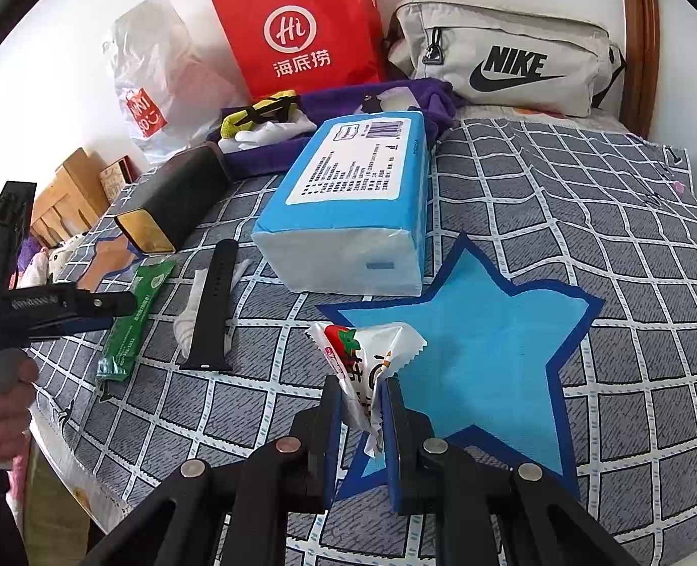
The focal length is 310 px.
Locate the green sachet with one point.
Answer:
(132, 321)

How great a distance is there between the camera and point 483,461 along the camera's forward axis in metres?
0.108

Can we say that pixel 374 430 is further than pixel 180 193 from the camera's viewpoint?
No

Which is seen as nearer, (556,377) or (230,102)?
(556,377)

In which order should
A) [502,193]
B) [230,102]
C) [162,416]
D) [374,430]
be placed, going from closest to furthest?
[374,430] → [162,416] → [502,193] → [230,102]

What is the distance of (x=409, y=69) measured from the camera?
393 mm

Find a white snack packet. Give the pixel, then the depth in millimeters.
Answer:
[366, 351], 128 millimeters

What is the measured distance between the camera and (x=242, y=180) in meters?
0.340

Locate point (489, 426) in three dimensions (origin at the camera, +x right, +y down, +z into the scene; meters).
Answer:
(0.063, 0.063, 0.117)

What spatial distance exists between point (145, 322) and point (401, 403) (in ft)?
0.759

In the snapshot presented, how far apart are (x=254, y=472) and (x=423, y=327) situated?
121mm

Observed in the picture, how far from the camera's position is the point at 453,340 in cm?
15.1

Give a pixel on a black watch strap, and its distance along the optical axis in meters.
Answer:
[212, 307], 0.198 meters

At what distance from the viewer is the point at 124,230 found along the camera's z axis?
0.899 ft

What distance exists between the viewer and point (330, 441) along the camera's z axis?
7.6 cm

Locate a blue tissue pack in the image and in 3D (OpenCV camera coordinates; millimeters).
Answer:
(350,206), at (1, -39, 156)

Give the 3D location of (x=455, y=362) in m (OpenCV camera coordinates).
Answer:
(0.053, 0.039, 0.143)

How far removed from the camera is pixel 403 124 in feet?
0.690

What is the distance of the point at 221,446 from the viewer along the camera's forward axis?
0.144 m

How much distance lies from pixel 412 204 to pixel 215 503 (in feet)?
0.493

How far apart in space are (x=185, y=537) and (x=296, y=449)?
38mm
